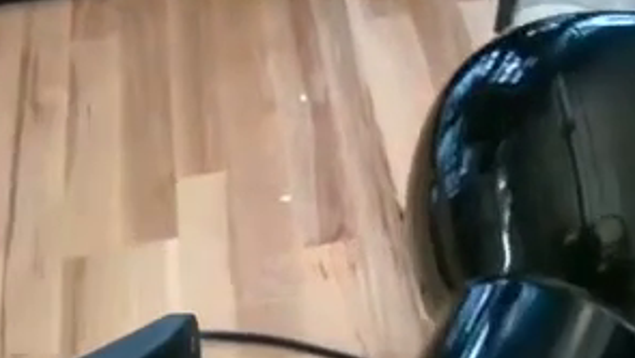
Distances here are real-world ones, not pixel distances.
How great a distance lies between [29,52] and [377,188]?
0.345m

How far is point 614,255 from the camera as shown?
0.173 m

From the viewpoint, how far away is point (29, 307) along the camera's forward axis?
20.26 inches

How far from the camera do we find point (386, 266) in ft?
1.673

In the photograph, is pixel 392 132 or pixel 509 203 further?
pixel 392 132

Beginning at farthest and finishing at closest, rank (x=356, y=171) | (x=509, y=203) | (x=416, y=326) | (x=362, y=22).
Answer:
(x=362, y=22) > (x=356, y=171) > (x=416, y=326) > (x=509, y=203)

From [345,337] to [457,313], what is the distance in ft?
1.052

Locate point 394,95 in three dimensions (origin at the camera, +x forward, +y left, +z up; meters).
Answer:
(0.593, -0.066, 0.069)

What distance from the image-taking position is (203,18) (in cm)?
65.6

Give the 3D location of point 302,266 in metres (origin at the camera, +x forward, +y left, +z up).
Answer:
(0.516, 0.010, -0.065)

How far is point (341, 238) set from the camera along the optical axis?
0.525 metres

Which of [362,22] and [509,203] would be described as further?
[362,22]

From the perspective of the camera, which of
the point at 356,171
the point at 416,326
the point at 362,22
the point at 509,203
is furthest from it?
the point at 362,22

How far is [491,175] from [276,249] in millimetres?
348

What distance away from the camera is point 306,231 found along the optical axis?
531mm

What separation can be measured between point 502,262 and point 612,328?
33mm

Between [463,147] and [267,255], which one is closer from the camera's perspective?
[463,147]

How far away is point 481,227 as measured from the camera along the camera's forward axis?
18.7 cm

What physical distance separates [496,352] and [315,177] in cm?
40.2

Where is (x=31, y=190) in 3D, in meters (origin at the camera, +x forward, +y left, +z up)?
(0.570, 0.228, -0.011)

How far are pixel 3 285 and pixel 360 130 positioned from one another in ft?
0.980

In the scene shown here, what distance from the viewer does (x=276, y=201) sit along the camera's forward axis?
0.547 m

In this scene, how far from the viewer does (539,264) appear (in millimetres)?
178
